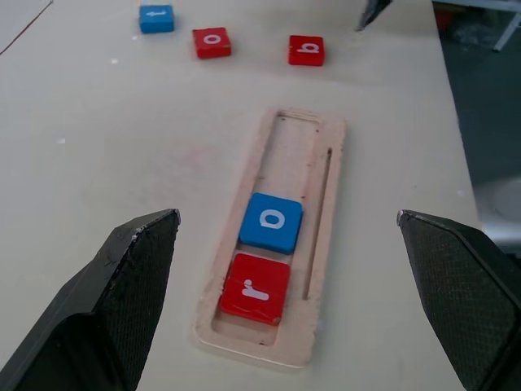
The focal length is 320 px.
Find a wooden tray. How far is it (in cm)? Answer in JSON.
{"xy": [295, 158], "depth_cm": 21.8}
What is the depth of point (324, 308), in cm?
16.7
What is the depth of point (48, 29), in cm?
28.9
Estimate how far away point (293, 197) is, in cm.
20.1
